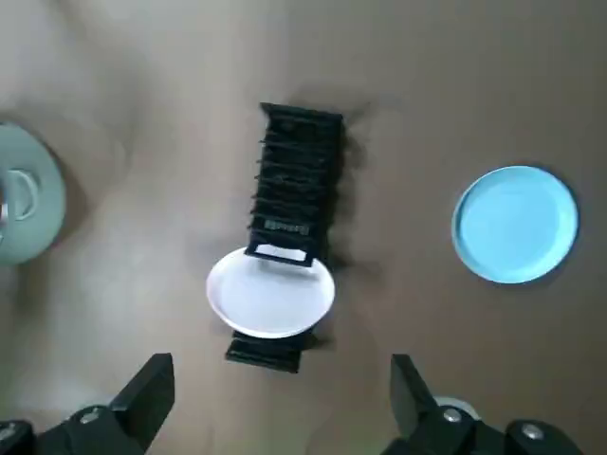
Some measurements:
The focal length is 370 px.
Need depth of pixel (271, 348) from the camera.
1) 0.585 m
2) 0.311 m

1

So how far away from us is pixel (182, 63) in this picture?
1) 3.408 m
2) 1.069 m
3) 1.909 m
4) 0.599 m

4

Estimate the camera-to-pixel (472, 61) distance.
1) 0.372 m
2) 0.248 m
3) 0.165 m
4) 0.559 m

4

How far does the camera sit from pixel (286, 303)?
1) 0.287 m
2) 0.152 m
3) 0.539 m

3

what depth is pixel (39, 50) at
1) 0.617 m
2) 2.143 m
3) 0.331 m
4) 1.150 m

1

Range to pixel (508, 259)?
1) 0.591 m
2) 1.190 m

1

